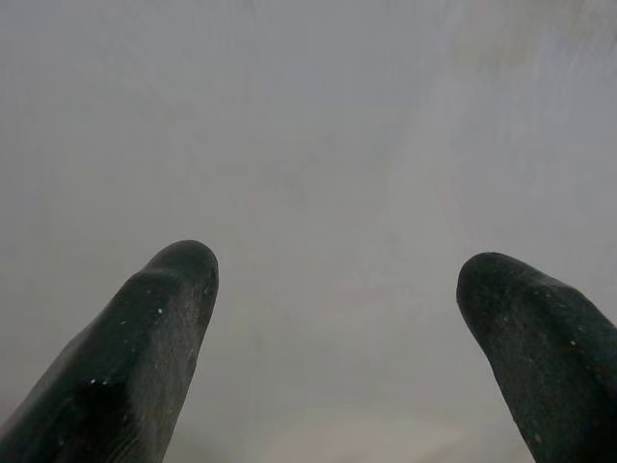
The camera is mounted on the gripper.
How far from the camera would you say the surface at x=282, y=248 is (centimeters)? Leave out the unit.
23.5

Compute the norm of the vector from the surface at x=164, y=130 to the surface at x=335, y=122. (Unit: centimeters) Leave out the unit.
8.4

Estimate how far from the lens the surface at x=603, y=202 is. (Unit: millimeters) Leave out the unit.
215

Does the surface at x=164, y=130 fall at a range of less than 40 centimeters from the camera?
yes

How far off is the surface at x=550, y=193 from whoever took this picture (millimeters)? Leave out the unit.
211

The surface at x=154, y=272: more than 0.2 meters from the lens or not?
no

